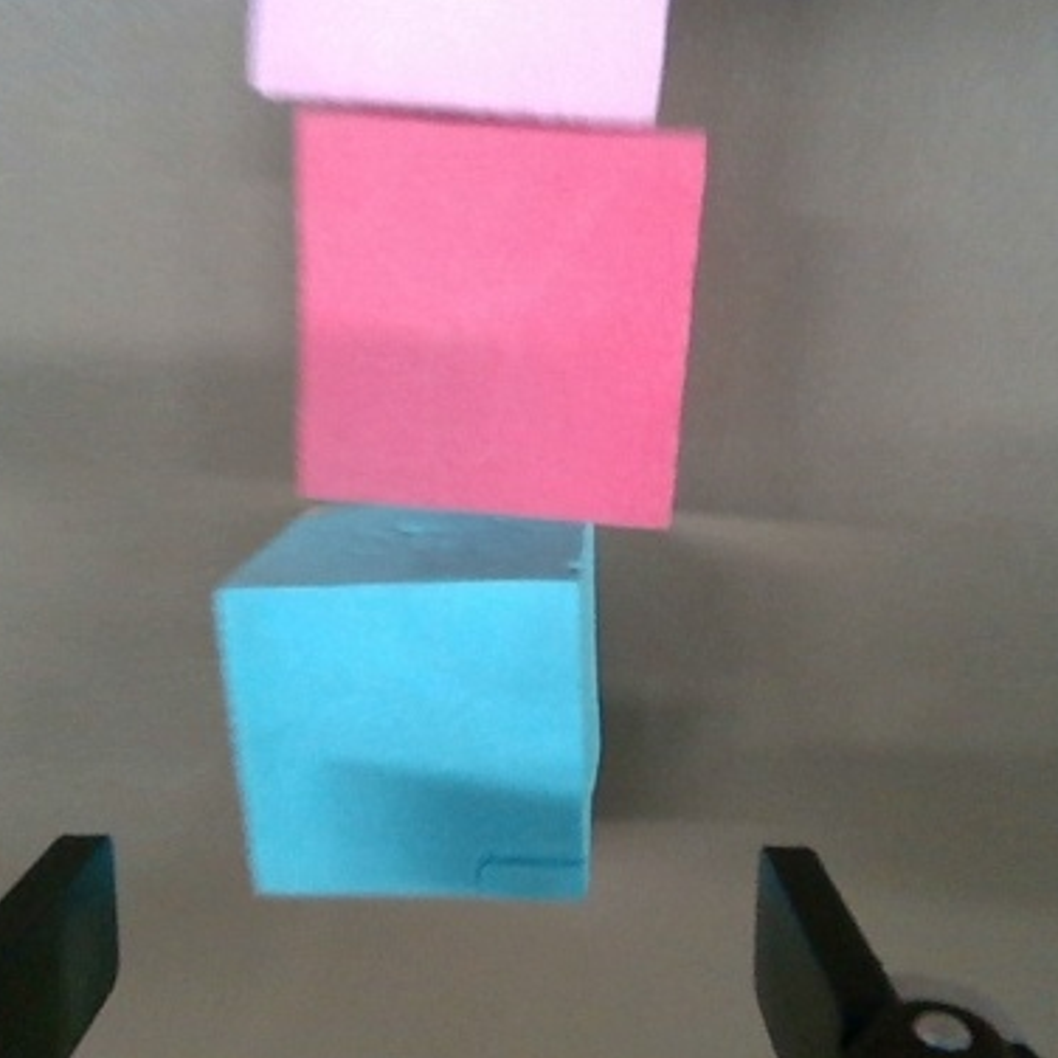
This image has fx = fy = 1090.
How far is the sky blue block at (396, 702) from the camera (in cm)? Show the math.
Actual size: about 5.9 cm
Edge pixels: (229, 702), (595, 702)
Size in pixels = 595 - 229 = 366 px
Depth = focal length * actual size / size in pixels = 1090 * 5.9 / 366 = 17.6 cm
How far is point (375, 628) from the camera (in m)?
0.168
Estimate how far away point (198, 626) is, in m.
0.244
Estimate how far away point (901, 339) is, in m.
0.211
